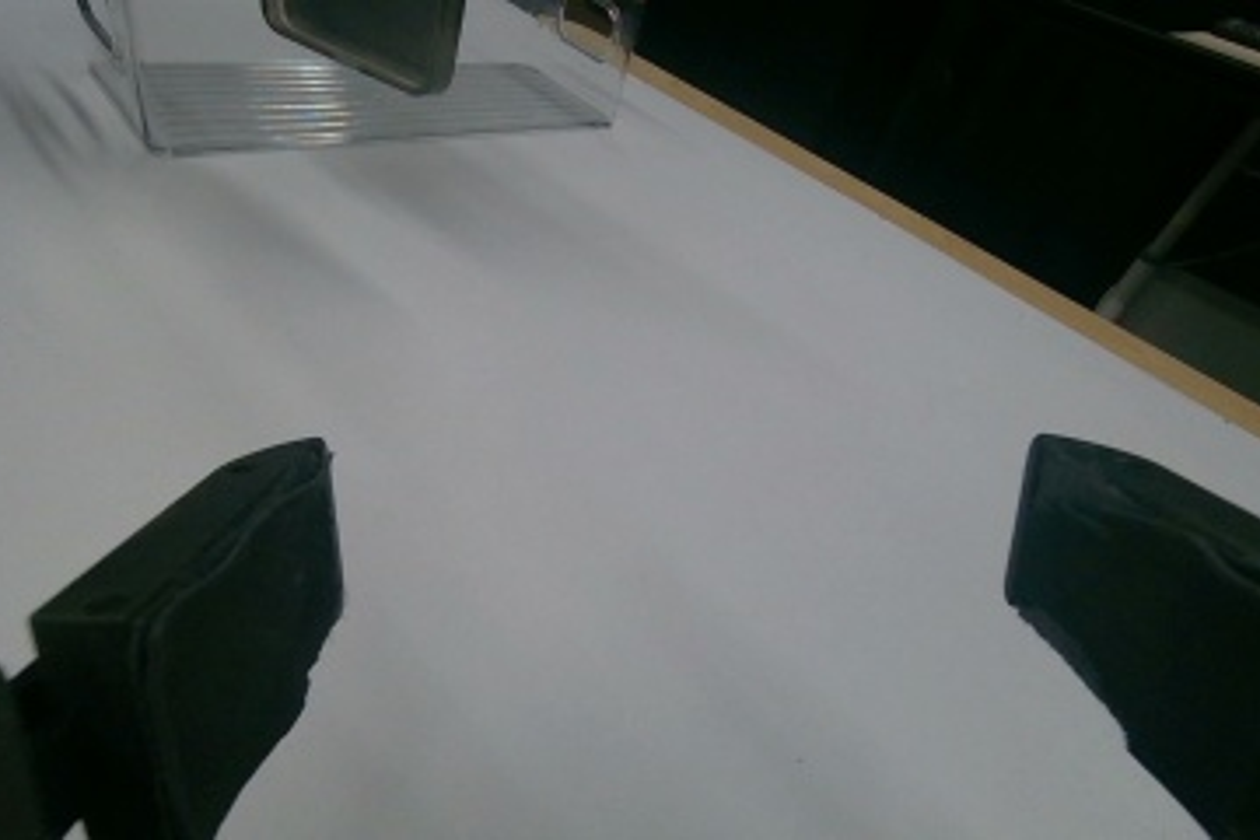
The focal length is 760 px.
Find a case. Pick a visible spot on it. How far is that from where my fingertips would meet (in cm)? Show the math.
Where the fingertips would meet: at (667, 464), depth ≈ 11.2 cm
Case: at (218, 89), depth ≈ 32.2 cm
Forward = object depth - fingertip depth = 32.2 - 11.2 = 21.0 cm
Right of the fingertips ≈ -17.4 cm
Down from the fingertips ≈ -14.7 cm
Straight-line distance = √(forward² + right² + down²) = √(21.0² + (-17.4)² + (-14.7)²) = 31.0 cm
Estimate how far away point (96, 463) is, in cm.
18.8
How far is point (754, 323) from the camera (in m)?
0.318
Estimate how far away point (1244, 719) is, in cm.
6.4
